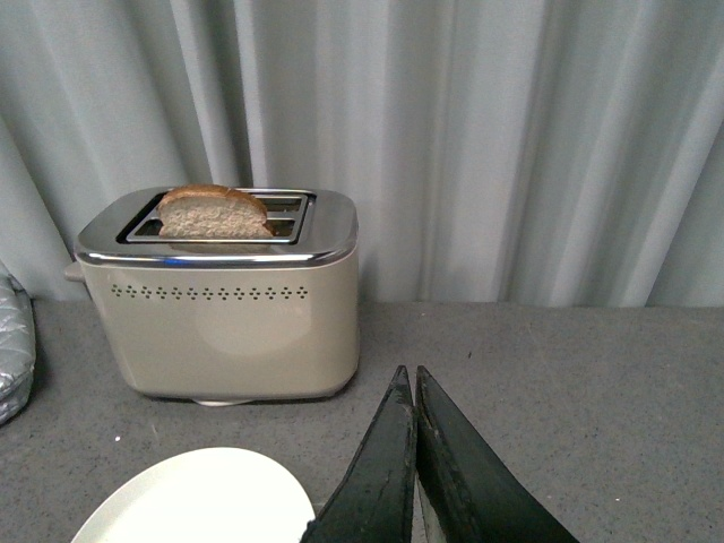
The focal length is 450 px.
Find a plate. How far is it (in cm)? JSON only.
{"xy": [220, 494], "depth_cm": 37.7}
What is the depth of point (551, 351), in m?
0.540
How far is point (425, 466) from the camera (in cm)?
8.0
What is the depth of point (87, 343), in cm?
54.7
